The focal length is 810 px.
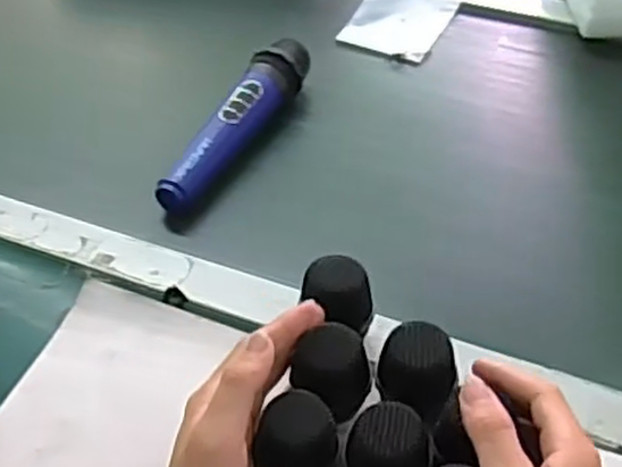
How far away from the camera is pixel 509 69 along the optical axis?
2.570 ft

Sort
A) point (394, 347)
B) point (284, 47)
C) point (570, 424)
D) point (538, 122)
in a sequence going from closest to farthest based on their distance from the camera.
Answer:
point (570, 424), point (394, 347), point (284, 47), point (538, 122)

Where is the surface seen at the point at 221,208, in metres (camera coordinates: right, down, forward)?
(-0.075, -0.021, 0.684)

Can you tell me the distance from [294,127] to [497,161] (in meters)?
0.194

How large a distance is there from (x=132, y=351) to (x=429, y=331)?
0.644 feet

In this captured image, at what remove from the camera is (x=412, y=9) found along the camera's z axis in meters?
0.839

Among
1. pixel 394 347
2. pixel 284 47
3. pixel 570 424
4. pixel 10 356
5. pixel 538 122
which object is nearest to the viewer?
pixel 570 424

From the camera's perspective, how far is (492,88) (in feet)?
2.543

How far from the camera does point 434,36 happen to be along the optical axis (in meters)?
0.809

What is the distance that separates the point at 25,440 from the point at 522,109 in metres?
0.531

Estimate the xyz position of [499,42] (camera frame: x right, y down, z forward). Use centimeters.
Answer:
(18.2, -18.3, 80.0)

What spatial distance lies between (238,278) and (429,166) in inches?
9.51

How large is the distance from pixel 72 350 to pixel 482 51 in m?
0.483

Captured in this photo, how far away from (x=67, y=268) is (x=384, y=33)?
40.3cm

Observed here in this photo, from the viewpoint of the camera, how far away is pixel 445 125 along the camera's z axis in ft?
2.459

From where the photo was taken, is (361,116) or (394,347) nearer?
(394,347)

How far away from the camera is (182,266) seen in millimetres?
592

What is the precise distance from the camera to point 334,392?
47.5 centimetres

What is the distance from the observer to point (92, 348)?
53.4cm

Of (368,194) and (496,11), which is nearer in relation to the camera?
(368,194)

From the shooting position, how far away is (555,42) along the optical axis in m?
0.802

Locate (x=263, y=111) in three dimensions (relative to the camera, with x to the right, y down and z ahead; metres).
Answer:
(-0.039, -0.101, 0.685)

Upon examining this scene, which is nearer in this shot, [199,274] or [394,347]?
[394,347]
